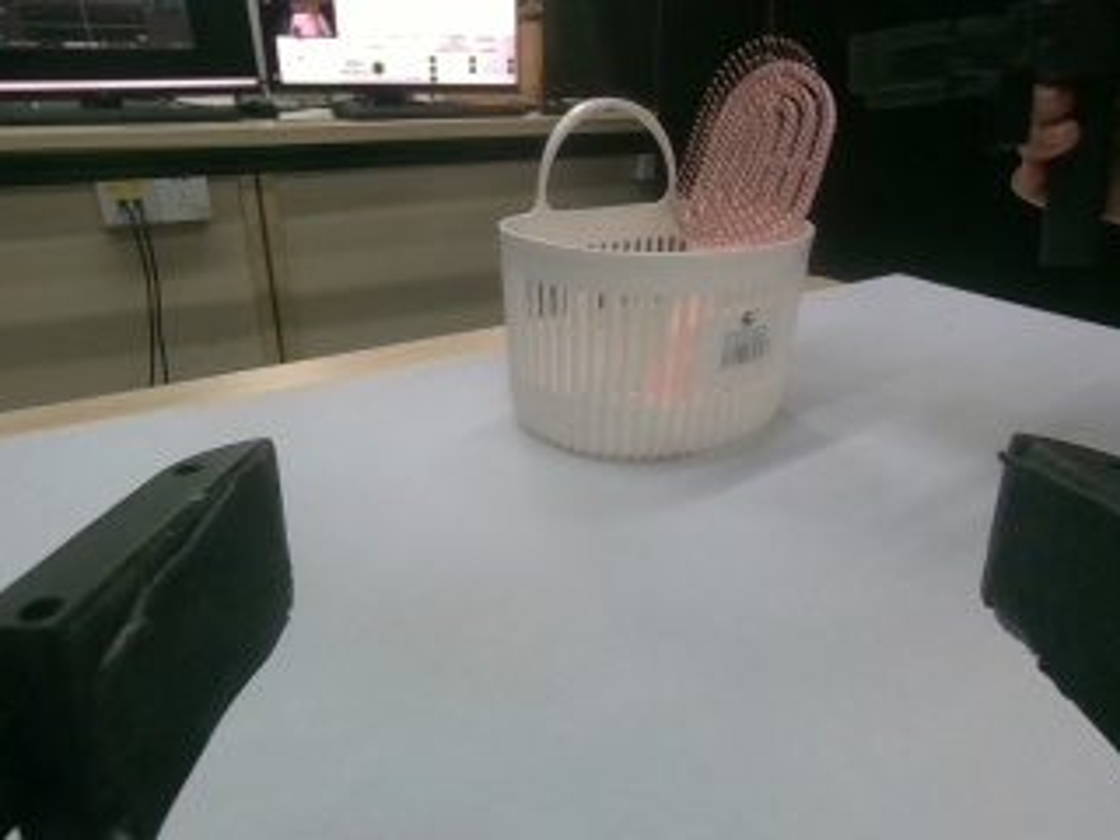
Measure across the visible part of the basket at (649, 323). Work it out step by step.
True span ≈ 14.0 cm
Edges: (502, 259), (796, 309)
Span in pixels = √((796 - 502)² + (309 - 259)²) = 298 px
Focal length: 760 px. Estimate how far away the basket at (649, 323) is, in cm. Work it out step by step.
Depth = focal length · true span / span in pixels = 760 · 14.0 / 298 = 35.7 cm
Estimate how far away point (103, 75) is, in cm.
149.1
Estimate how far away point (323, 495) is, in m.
0.33
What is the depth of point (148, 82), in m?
1.53
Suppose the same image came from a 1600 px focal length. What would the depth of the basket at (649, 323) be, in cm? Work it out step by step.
Depth = focal length · true span / span in pixels = 1600 · 14.0 / 298 = 75.2 cm
